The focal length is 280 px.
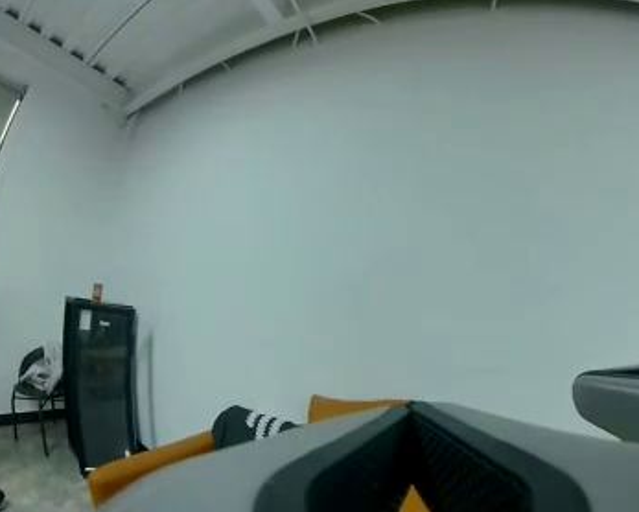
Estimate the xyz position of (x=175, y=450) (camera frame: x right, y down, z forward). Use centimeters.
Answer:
(-61.3, 74.2, 96.3)

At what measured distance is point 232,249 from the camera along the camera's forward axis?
1.432 metres

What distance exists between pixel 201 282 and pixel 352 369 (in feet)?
3.128

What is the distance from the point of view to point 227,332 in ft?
4.431

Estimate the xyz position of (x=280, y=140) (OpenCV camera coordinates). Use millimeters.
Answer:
(-215, -591, 1430)

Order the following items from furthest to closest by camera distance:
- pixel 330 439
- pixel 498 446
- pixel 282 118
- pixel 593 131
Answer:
pixel 282 118 > pixel 593 131 > pixel 330 439 > pixel 498 446

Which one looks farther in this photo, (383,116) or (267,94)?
(267,94)

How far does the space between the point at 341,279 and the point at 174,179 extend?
1.476 metres

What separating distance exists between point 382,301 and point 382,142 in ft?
2.199

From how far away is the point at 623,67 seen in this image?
2.028 feet

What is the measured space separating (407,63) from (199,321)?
1.661m

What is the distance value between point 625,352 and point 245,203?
173.3cm

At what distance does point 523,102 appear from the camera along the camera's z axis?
2.766ft

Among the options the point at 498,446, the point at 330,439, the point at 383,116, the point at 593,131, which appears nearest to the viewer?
the point at 498,446

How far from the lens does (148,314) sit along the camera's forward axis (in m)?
1.746

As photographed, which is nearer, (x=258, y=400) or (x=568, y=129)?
(x=568, y=129)

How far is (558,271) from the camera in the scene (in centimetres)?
68.6

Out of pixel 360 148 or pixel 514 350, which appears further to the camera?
pixel 360 148

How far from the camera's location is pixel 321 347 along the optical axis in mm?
1077

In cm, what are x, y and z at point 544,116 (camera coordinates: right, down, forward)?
(83.4, -57.5, 79.1)

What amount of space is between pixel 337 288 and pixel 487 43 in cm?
133.6

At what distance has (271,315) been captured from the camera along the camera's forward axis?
123.0 cm

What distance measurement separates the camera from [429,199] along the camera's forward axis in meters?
0.971
